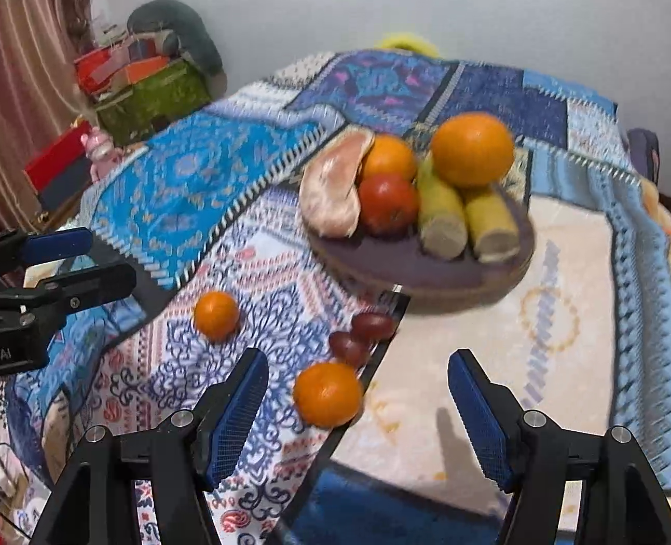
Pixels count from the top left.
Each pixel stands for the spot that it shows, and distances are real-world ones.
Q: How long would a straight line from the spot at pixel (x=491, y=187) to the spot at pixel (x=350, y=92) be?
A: 287 millimetres
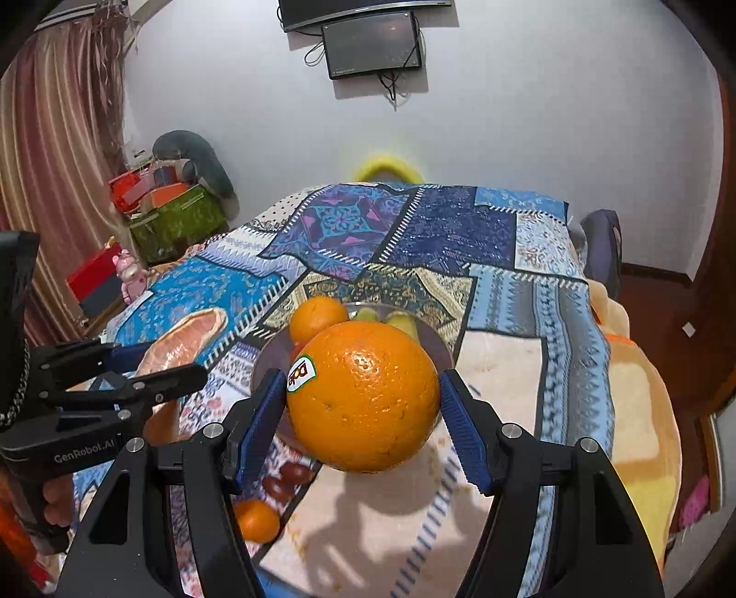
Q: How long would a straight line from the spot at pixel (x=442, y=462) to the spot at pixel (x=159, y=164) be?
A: 1796 millimetres
